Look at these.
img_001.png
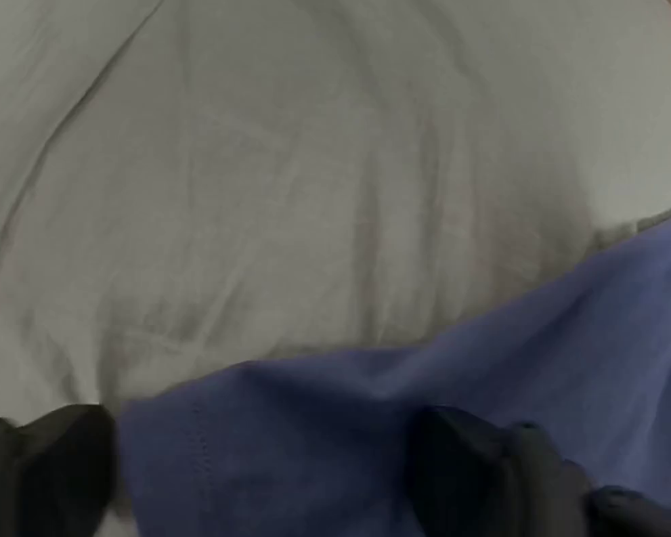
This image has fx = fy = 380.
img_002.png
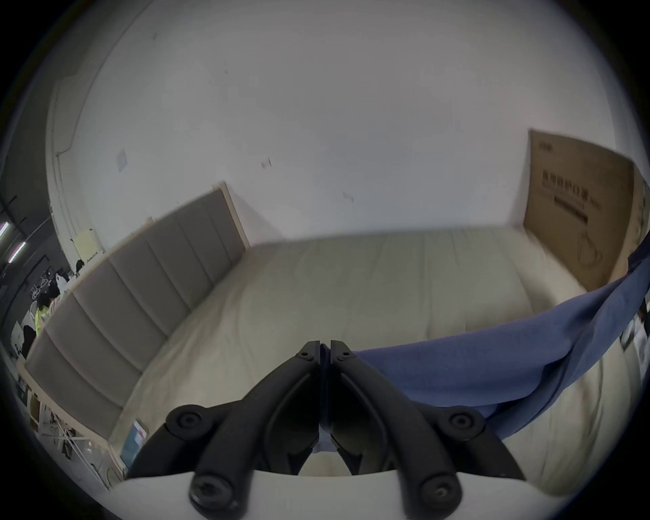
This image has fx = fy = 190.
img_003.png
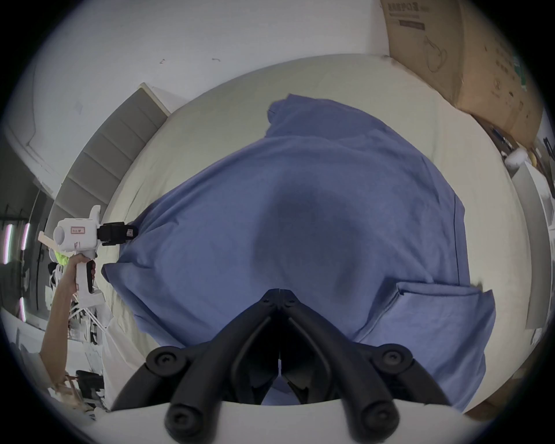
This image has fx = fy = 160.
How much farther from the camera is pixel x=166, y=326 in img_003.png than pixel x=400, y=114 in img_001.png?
1.0in
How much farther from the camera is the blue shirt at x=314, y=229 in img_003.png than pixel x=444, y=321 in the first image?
2.2in
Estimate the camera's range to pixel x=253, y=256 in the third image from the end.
4.3in
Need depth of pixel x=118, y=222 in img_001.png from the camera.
4.1in
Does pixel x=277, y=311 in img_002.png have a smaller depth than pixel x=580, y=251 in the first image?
No
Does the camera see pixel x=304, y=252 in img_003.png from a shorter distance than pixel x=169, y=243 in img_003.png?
Yes
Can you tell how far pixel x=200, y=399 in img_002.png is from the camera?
11.9in
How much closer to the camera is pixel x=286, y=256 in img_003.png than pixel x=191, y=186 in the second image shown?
28.7in
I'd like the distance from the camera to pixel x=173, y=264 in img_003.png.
8.5in
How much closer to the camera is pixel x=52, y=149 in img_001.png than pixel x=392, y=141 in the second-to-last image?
20.4in
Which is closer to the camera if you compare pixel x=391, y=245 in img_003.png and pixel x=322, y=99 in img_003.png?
Pixel x=391, y=245 in img_003.png
